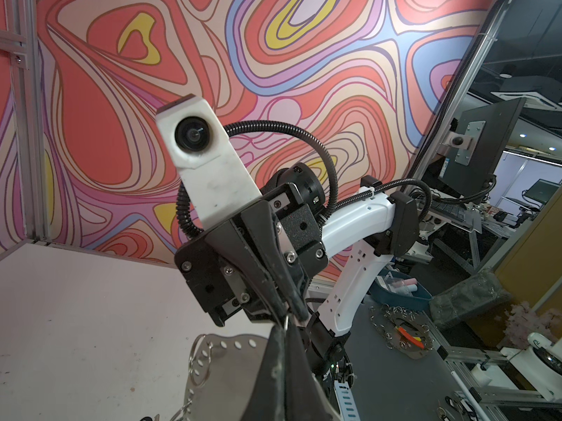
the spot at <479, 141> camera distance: 62.3 centimeters.
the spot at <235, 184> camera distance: 17.5 centimeters.
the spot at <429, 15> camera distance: 57.0 centimeters.
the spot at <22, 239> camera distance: 64.0 centimeters.
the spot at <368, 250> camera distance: 44.9 centimeters.
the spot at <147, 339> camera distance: 51.2 centimeters.
